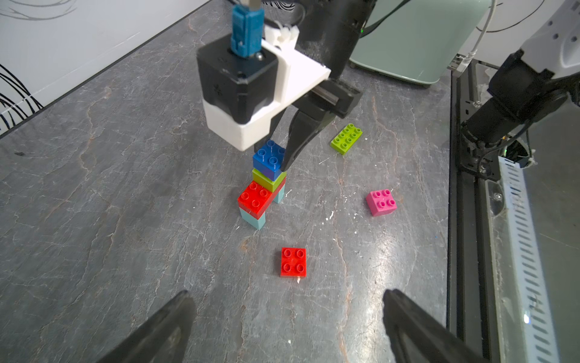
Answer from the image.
Which direction, right or left, should a viewer glance to move from the blue brick @ (x=269, y=158) over to the pink brick @ (x=381, y=203) in this picture?
=> right
If the only one of the blue brick @ (x=269, y=158) and the long lime brick @ (x=351, y=132) left unmoved is the one nearest the lens, is the long lime brick @ (x=351, y=132) left unmoved?
=> no
From the camera's view, can you rule out the pink brick @ (x=381, y=203) being to the left of the blue brick @ (x=269, y=158)?
=> yes
Comparing closeness to the camera, which of these claims is accurate: the long lime brick @ (x=351, y=132) is nearer or the blue brick @ (x=269, y=158) is nearer?
=> the blue brick is nearer
